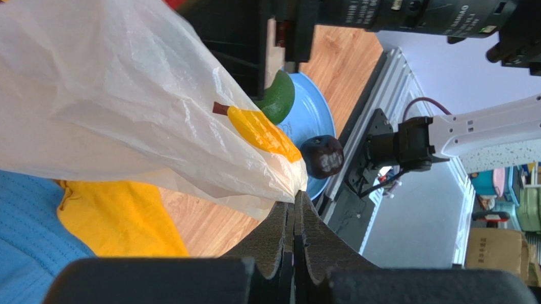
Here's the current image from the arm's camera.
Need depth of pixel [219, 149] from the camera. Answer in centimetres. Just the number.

13.5

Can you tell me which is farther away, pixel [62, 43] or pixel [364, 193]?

pixel [364, 193]

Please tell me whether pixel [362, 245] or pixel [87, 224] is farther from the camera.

pixel [362, 245]

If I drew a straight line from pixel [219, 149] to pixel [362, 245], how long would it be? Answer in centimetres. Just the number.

51.1

